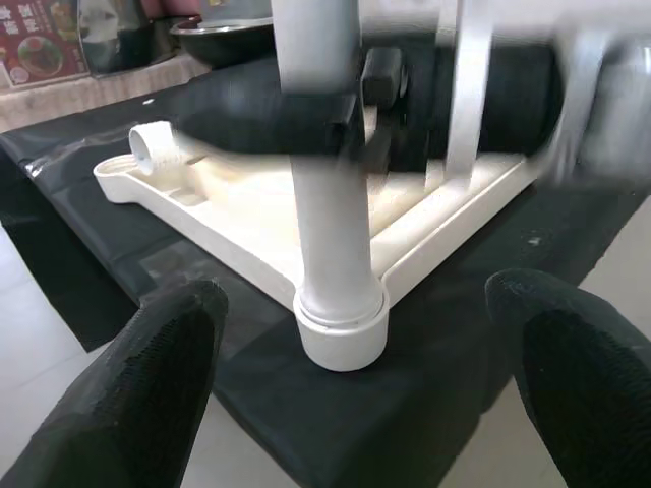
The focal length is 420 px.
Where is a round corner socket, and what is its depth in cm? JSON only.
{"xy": [347, 348], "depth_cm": 22.7}
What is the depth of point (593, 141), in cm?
14.6
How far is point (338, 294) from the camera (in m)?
0.217
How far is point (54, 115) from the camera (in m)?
0.827
